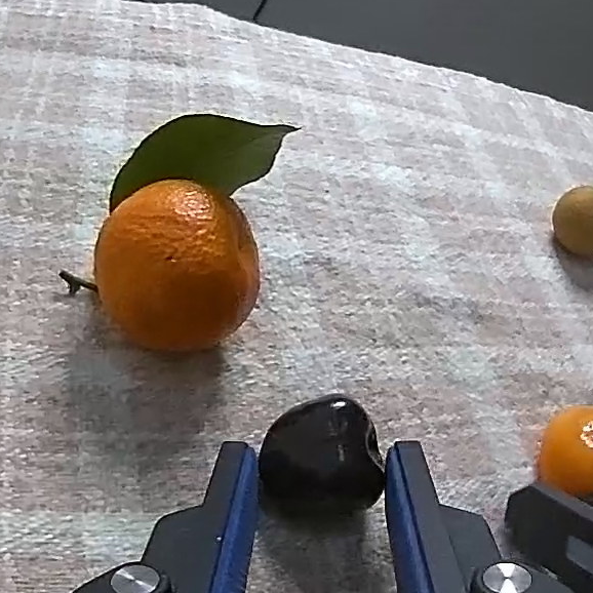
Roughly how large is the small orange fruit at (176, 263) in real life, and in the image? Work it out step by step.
Real size ≈ 3.6 cm
Endpoints: (176, 180), (176, 351)
Size in the image = 351 - 180 = 171 px
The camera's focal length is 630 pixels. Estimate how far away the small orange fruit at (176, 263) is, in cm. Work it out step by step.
Depth = focal length × real size / size in the image = 630 × 3.6 / 171 = 13.3 cm
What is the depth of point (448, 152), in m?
0.240
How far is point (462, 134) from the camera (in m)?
0.254
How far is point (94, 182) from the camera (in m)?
0.163
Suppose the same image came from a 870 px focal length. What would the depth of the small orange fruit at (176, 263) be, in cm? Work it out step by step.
Depth = focal length × real size / size in the image = 870 × 3.6 / 171 = 18.3 cm
